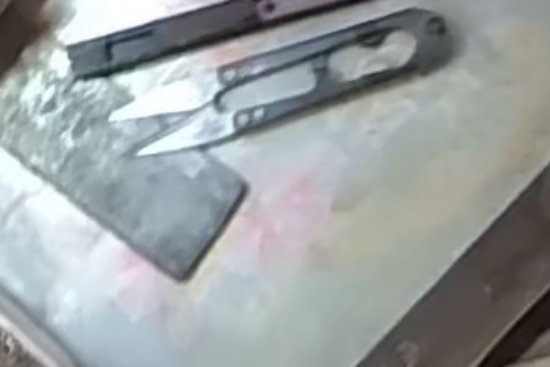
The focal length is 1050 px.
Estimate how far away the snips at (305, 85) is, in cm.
32.3
